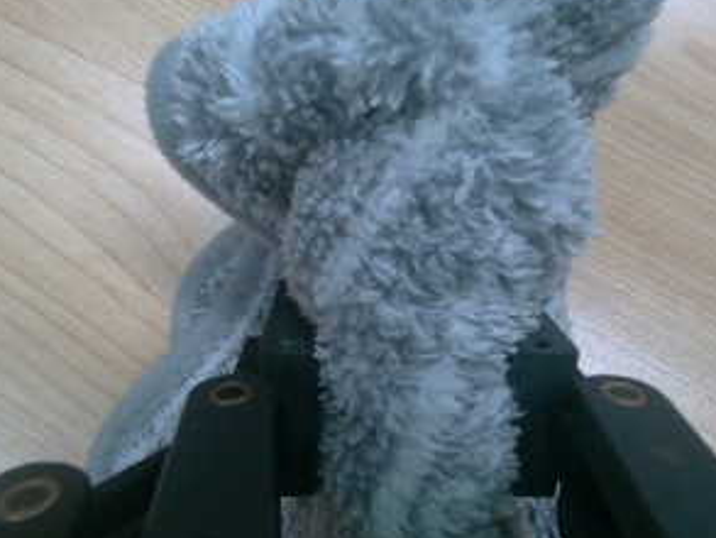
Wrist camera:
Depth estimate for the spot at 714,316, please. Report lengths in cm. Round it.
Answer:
14 cm
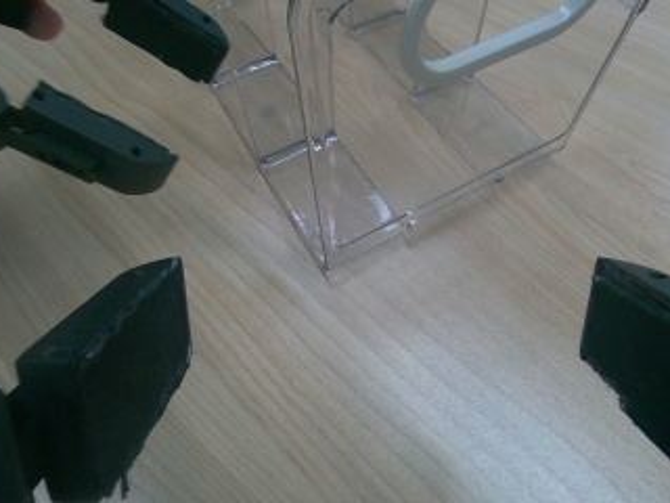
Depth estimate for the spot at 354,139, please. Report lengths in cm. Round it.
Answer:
26 cm
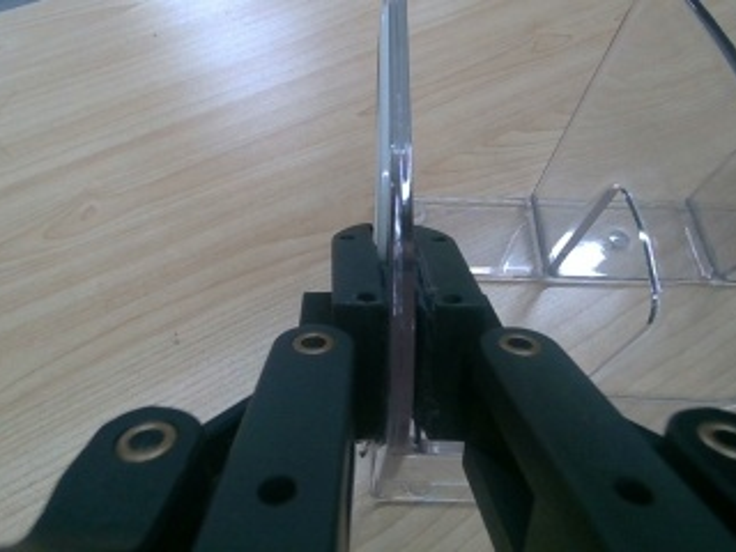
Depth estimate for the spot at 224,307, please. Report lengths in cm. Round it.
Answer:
22 cm
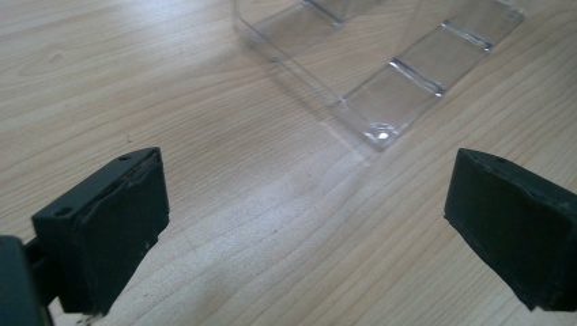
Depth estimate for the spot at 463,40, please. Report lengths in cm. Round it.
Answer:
26 cm
